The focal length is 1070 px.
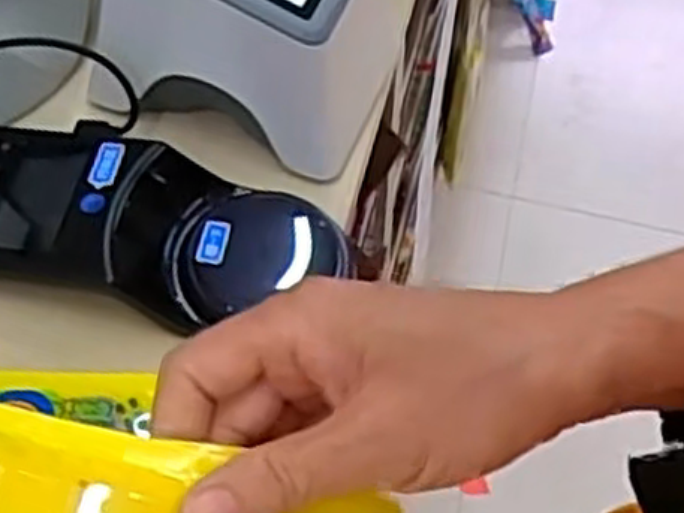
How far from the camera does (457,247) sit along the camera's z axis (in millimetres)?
1588

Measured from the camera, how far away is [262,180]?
49.4 cm

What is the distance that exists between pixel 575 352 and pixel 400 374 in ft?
0.159

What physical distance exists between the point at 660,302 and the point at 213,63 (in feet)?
0.791

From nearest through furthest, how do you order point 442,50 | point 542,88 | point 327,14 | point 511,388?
1. point 511,388
2. point 327,14
3. point 442,50
4. point 542,88

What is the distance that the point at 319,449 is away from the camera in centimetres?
29.0

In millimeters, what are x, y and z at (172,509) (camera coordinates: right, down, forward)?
(-46, 69, 291)

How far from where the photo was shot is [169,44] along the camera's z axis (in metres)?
0.466

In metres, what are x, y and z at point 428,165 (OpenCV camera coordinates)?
(0.093, -0.098, 1.149)

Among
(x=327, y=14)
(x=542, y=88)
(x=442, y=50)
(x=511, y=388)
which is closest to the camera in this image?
(x=511, y=388)

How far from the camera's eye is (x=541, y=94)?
1.701 meters

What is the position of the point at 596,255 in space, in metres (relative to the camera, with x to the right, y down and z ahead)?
(0.373, -0.002, 1.582)

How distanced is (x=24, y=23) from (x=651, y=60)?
1435mm

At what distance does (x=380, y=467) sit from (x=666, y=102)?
1.552 m

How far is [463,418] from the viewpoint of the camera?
288 mm

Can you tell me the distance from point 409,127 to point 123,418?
2.412 feet

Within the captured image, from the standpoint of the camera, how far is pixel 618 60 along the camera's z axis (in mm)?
1749

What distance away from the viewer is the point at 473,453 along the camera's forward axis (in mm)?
292

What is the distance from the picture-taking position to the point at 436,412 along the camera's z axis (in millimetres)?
287

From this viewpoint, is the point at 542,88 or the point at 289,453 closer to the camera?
the point at 289,453

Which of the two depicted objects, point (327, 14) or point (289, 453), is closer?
point (289, 453)

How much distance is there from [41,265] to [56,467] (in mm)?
187
